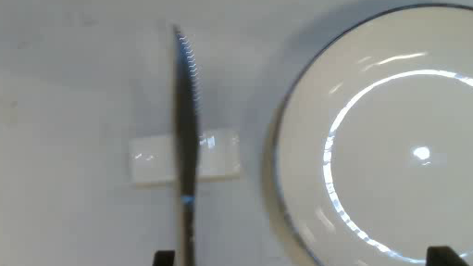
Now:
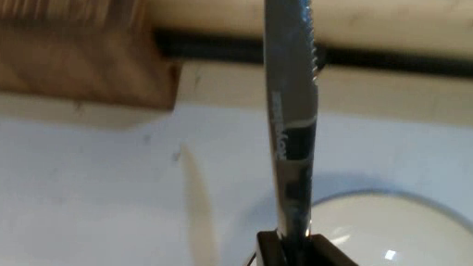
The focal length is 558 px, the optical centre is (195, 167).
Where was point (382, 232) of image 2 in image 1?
[442, 56]
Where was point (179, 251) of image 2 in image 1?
[216, 78]
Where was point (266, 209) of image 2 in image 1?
[314, 33]
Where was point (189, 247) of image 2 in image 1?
[227, 74]
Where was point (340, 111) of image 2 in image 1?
out of view
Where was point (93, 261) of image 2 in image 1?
[124, 87]
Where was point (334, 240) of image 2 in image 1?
[388, 64]
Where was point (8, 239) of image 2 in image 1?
[35, 61]
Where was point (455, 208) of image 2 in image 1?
out of view
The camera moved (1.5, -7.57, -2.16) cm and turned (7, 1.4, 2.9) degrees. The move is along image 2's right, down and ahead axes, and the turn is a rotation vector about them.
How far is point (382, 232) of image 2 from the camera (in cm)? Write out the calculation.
In image 1: (442, 56)
Lens distortion: small
With the camera's turn undone = (442, 56) rotated by (-7, -1.4, -2.9) degrees = (418, 115)
Shift in y = 115 - 232 = -117 px
Pixels from centre = 115 - 167 = -52 px
Depth = (focal length * move down - pixels from centre * move ahead) / shift = (558 * (-7.57) - (-52) * (-2.16)) / (-117) = (-4224.06 - 112.32) / (-117) = -4336.38 / (-117) = 37.1 cm
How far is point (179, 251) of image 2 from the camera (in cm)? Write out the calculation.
In image 1: (216, 78)
Lens distortion: small
With the camera's turn undone = (216, 78) rotated by (-7, -1.4, -2.9) degrees = (199, 146)
Shift in y = 146 - 251 = -105 px
Pixels from centre = 146 - 167 = -21 px
Depth = (focal length * move down - pixels from centre * move ahead) / shift = (558 * (-7.57) - (-21) * (-2.16)) / (-105) = (-4224.06 - 45.36) / (-105) = -4269.42 / (-105) = 40.7 cm
